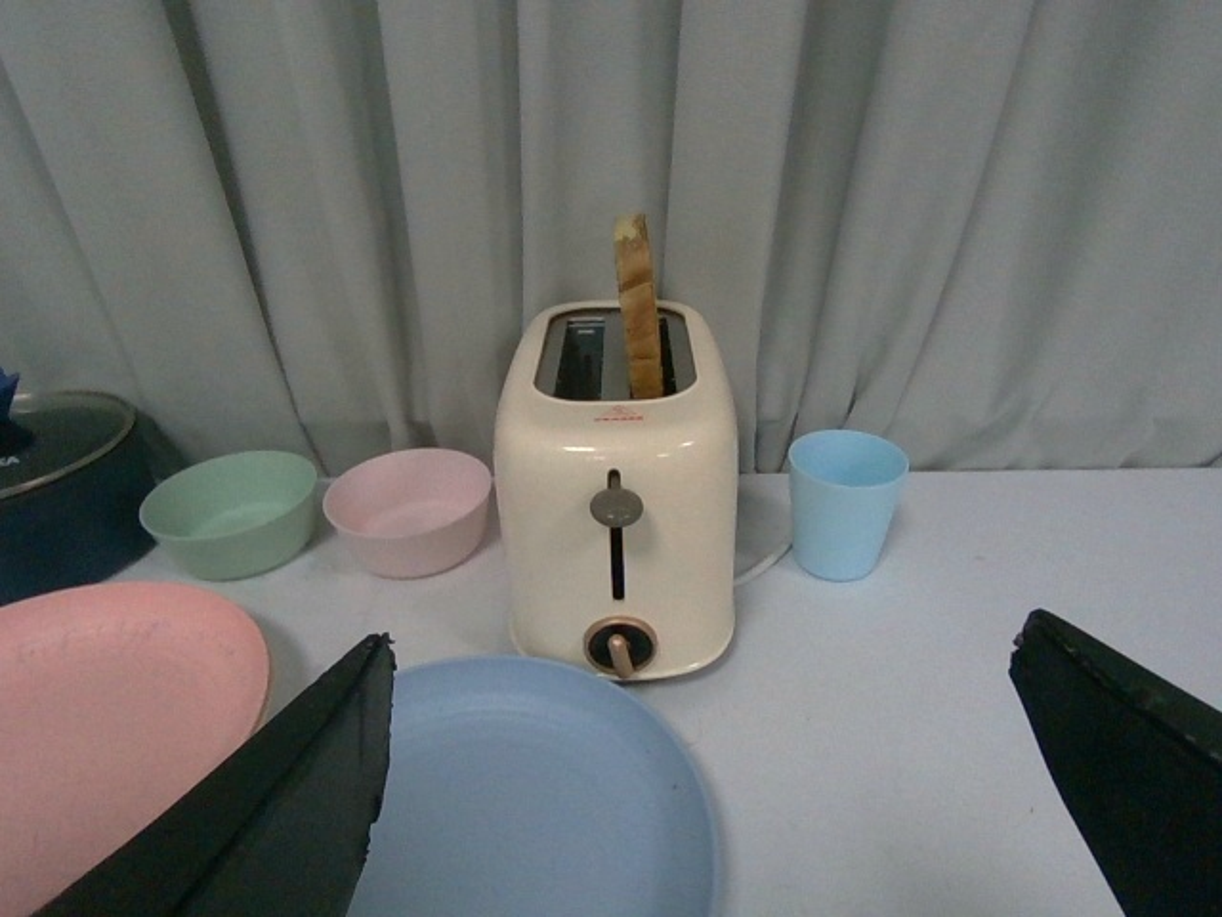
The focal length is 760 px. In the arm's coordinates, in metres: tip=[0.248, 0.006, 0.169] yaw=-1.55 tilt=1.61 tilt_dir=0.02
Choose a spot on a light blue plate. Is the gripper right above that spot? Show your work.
Light blue plate: at (545, 797)
Going straight down, the gripper lands: below the picture
Error right in the picture ≈ -0.048 m
Error up in the picture ≈ 0.174 m
Picture right, in the arm's axes = (cos(yaw), sin(yaw)) = (cos(-1.55), sin(-1.55)) = (0.021, -1.000)
Picture up, in the arm's axes = (-sin(yaw), cos(yaw)) = (1.000, 0.021)
Move = error right · picture right + error up · picture up = -0.048 · (0.021, -1.000) + 0.174 · (1.000, 0.021) = (0.173, 0.052) m
New position = tip + move = (0.248, 0.006) + (0.173, 0.052) = (0.421, 0.058) m
Length of the move = √(0.173² + 0.052²) = 0.181 m
Lined up (within 0.02 m)? 0.181 ≥ 0.02, so no
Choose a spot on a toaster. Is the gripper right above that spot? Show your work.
Toaster: at (617, 488)
Going straight down, the gripper lands: below the picture
Error right in the picture ≈ -0.009 m
Error up in the picture ≈ 0.231 m
Picture right, in the arm's axes = (cos(yaw), sin(yaw)) = (cos(-1.55), sin(-1.55)) = (0.021, -1.000)
Picture up, in the arm's axes = (-sin(yaw), cos(yaw)) = (1.000, 0.021)
Move = error right · picture right + error up · picture up = -0.009 · (0.021, -1.000) + 0.231 · (1.000, 0.021) = (0.231, 0.014) m
New position = tip + move = (0.248, 0.006) + (0.231, 0.014) = (0.479, 0.020) m
Length of the move = √(0.231² + 0.014²) = 0.231 m
Lined up (within 0.02 m)? 0.231 ≥ 0.02, so no
